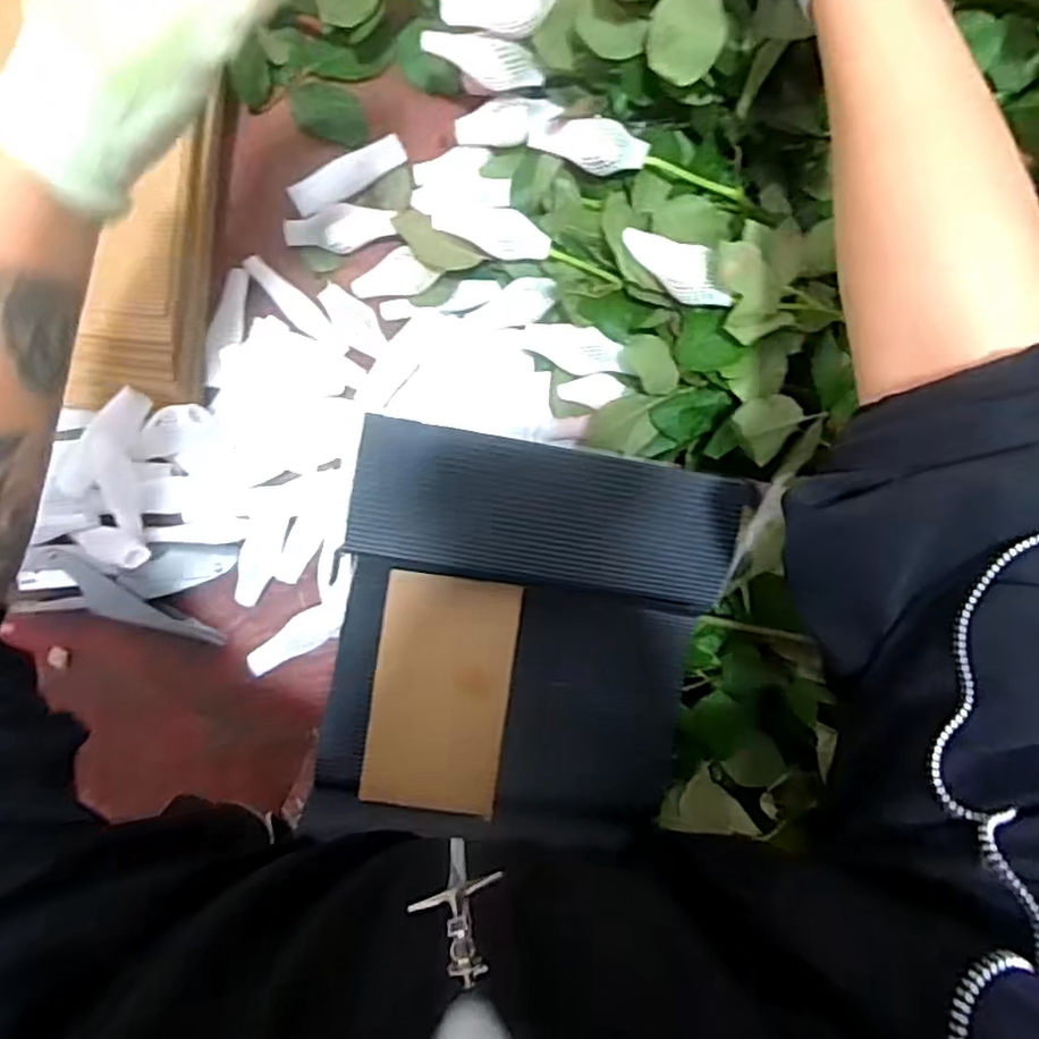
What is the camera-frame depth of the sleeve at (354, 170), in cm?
53.4
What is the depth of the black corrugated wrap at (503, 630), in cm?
41.8
